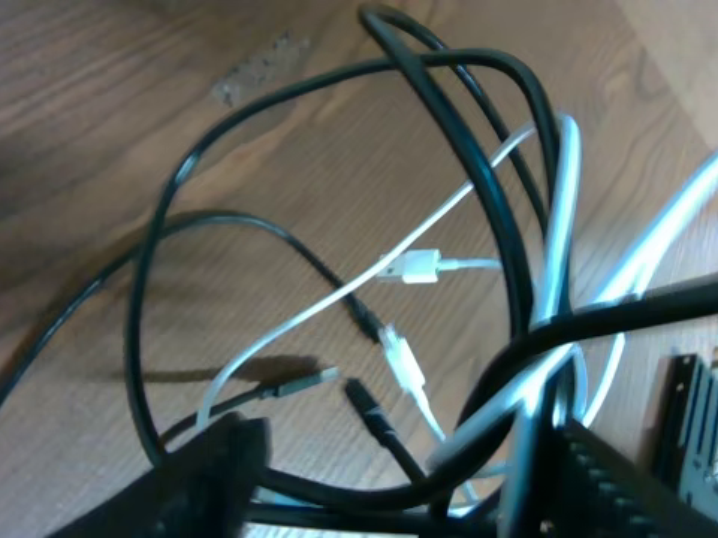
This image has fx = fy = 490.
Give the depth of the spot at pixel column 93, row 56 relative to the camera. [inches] 9.8 inches
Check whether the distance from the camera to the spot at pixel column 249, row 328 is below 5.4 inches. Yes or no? no
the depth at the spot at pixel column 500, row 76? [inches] 16.5 inches
